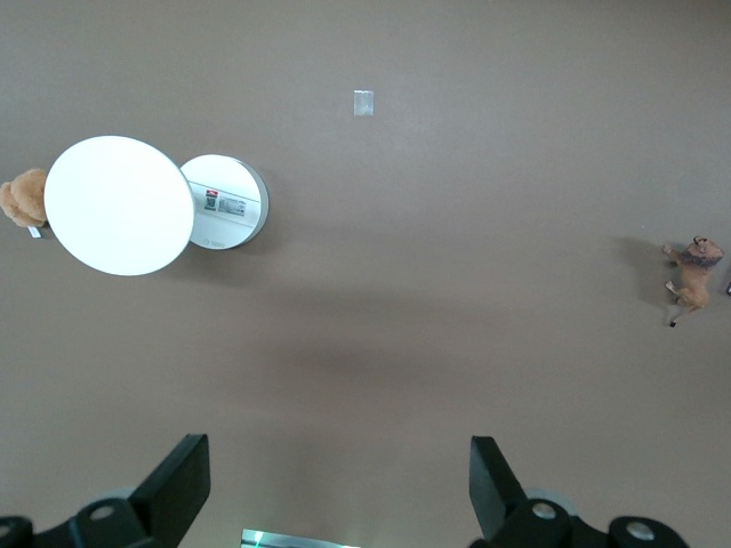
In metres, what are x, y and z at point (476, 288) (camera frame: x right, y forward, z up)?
(0.145, 0.595, -0.012)

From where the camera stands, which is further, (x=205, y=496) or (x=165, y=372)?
(x=165, y=372)

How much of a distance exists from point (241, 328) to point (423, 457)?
0.326 m

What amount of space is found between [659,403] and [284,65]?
0.684 m

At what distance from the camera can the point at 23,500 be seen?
0.694m

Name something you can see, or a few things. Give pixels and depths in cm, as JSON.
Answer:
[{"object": "lion statue", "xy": [696, 277], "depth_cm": 55.1}]

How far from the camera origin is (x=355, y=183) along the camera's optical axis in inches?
22.44

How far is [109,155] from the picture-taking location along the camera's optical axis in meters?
0.349

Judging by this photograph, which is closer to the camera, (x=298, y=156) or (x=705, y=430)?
(x=298, y=156)

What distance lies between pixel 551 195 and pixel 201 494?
0.541 m

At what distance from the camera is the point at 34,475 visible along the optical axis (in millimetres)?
683

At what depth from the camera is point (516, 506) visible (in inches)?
4.36

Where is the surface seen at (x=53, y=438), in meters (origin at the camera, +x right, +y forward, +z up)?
(-0.481, 0.667, -0.244)

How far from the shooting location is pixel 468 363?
0.619m

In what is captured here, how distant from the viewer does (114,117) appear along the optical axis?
0.560 m

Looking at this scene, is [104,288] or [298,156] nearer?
[298,156]

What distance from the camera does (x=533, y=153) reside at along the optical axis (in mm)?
555

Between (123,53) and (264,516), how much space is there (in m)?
0.682
